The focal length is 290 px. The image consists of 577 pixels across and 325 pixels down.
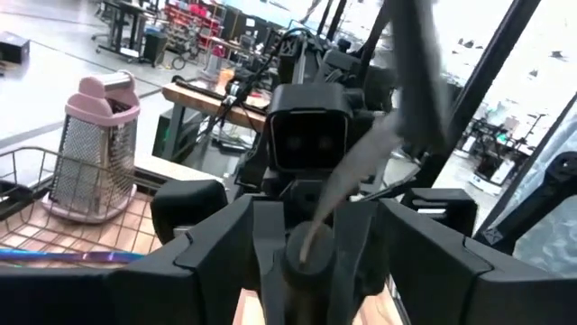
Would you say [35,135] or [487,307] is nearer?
[487,307]

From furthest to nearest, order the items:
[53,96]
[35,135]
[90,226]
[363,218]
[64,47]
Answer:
[64,47]
[53,96]
[35,135]
[90,226]
[363,218]

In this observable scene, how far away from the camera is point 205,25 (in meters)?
4.267

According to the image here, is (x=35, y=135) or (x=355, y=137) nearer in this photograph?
(x=355, y=137)

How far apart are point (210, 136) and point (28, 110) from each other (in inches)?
64.64

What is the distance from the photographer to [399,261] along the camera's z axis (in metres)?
0.087

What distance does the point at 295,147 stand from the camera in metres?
0.189

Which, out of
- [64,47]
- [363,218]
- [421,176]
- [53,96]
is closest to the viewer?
[363,218]

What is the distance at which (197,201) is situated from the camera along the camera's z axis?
0.587 ft

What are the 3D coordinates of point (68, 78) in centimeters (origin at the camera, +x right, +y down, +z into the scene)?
(-271.4, -105.8, 353.1)

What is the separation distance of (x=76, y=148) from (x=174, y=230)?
0.432 m

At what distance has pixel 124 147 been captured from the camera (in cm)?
54.4

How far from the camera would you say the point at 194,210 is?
18.2cm

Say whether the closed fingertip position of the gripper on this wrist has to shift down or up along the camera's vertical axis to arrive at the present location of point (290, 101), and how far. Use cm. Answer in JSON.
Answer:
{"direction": "up", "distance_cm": 5.9}

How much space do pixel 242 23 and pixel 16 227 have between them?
3992 mm

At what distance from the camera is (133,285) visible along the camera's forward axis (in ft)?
0.127

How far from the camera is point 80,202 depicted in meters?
0.514

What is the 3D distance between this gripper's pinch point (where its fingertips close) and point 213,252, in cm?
5.2

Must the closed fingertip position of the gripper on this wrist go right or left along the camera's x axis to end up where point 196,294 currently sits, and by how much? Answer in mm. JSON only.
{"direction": "left", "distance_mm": 29}

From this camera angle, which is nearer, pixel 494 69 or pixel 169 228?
pixel 169 228

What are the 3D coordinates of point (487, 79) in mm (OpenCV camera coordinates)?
(393, -171, 578)

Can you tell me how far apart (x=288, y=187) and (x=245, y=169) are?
1.514ft

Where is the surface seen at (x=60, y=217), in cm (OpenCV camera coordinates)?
(-41.5, 9.3, 52.1)

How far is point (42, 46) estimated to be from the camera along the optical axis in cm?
392.0

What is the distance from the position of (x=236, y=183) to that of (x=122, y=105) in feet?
0.925

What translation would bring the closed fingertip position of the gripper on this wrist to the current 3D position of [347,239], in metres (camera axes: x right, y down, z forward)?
(0.019, 0.019, 0.041)

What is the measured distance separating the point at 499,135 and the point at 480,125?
287mm
